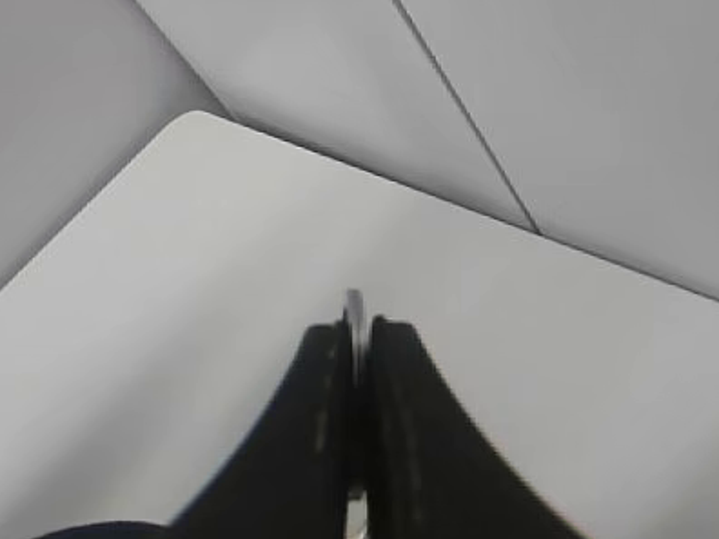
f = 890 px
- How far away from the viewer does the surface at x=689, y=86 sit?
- 26.8 centimeters.
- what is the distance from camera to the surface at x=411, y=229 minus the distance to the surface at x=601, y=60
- 20.0 centimeters.
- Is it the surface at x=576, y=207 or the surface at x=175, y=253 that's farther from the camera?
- The surface at x=175, y=253.
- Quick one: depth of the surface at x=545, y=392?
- 37.4 centimeters.
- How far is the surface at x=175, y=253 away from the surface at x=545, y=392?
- 32.9 centimeters.
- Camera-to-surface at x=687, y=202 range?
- 32.5 centimeters.
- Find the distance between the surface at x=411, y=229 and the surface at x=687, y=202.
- 18.8 centimeters.
